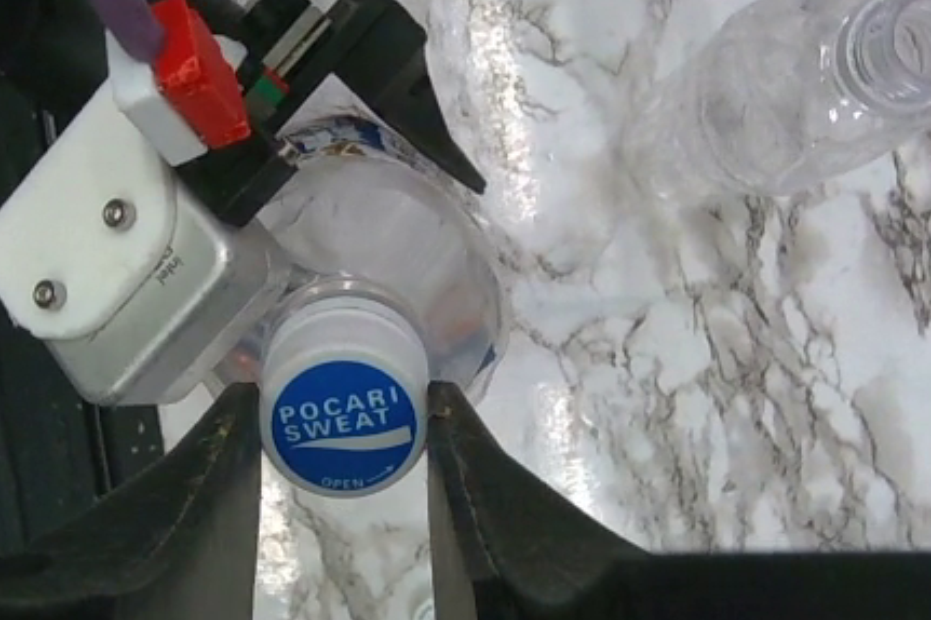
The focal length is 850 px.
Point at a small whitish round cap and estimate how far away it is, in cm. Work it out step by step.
Pixel: (344, 374)
Edge pixels: (339, 495), (349, 297)
Size in pixels = √((349 − 339)² + (495 − 297)²) = 198 px
Physical size ≈ 3.3 cm
Depth = focal length × physical size ÷ size in pixels = 850 × 3.3 ÷ 198 = 14.2 cm
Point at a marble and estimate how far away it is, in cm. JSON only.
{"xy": [830, 368], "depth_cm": 40.7}
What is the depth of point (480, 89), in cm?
41.5
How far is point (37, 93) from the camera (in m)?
0.217
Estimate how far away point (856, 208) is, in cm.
40.4
